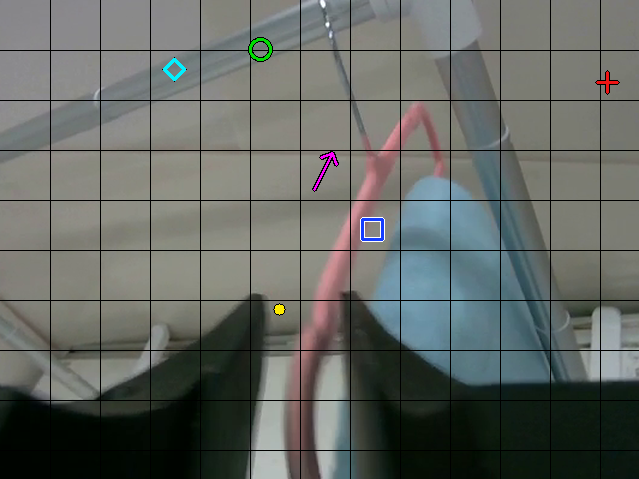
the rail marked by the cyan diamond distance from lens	26.8 cm.
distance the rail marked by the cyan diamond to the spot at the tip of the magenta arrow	28.8 cm.
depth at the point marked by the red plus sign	41.4 cm.
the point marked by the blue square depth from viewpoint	59.9 cm.
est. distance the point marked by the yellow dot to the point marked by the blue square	23.9 cm.
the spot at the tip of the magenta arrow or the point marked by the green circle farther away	The spot at the tip of the magenta arrow.
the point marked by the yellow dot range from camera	75.8 cm.
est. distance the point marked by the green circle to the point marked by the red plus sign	33.3 cm.
